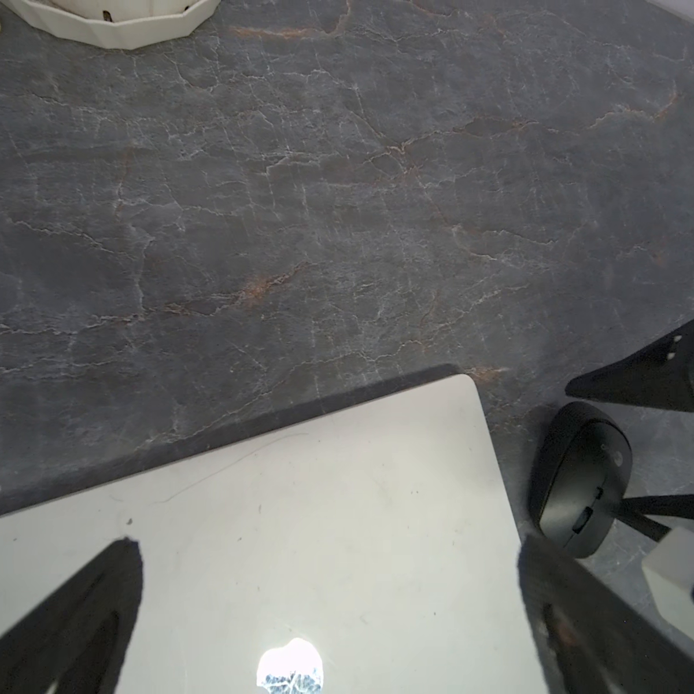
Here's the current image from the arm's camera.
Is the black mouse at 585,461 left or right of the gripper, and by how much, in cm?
right 17
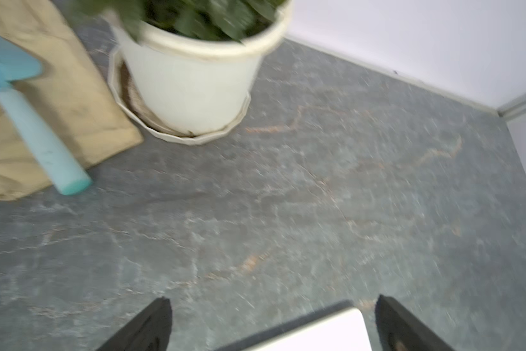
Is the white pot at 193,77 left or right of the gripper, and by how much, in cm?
left 6
